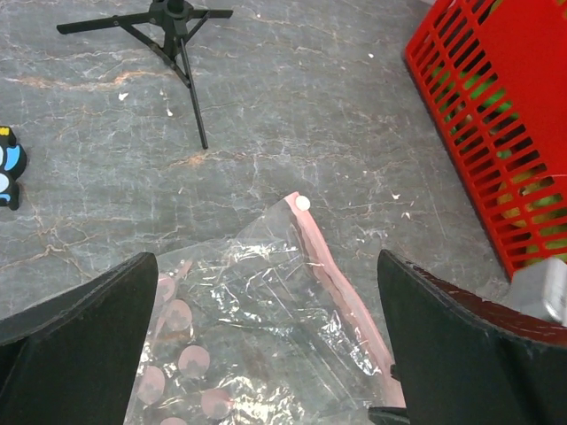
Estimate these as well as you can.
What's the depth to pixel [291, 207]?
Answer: 38.0 cm
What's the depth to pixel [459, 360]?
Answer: 8.7 cm
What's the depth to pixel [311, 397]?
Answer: 34.0 cm
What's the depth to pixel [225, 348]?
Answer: 32.9 cm
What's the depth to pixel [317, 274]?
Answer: 38.1 cm
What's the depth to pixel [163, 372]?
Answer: 30.7 cm
